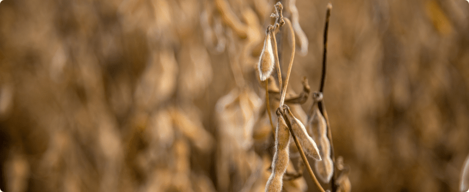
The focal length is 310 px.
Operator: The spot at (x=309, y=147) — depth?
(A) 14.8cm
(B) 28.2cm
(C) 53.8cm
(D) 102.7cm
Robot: A
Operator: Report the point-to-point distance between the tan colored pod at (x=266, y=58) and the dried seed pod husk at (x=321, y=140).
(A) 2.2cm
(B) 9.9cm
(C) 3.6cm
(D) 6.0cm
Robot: D
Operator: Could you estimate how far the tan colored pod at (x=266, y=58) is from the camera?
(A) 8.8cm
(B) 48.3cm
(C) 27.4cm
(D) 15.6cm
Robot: D
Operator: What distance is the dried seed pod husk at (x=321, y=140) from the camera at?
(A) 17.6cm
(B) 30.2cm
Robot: A
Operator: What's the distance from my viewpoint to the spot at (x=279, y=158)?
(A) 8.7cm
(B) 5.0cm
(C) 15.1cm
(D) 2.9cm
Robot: C
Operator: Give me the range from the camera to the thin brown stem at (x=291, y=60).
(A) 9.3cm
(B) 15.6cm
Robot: B
